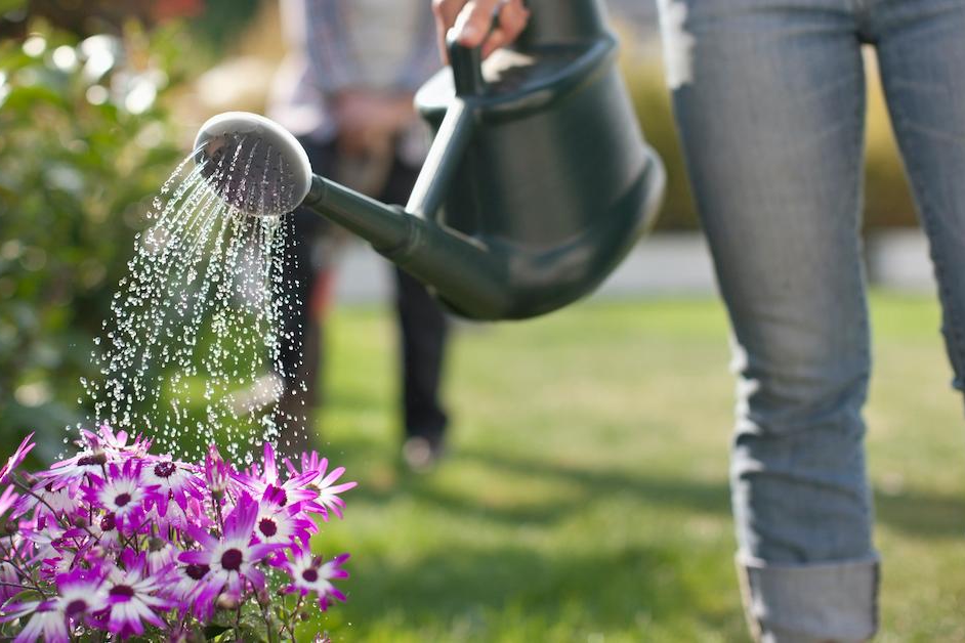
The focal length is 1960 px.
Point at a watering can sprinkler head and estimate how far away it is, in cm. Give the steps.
Pixel: (252, 164)
Edges: (201, 127), (303, 198)
Size in pixels = √((303 − 201)² + (198 − 127)²) = 124 px
True size ≈ 10.2 cm
Distance = focal length × true size ÷ size in pixels = 1960 × 10.2 ÷ 124 = 161.2 cm
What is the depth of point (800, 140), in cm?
195.2
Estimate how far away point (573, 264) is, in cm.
195.6
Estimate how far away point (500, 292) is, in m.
1.887
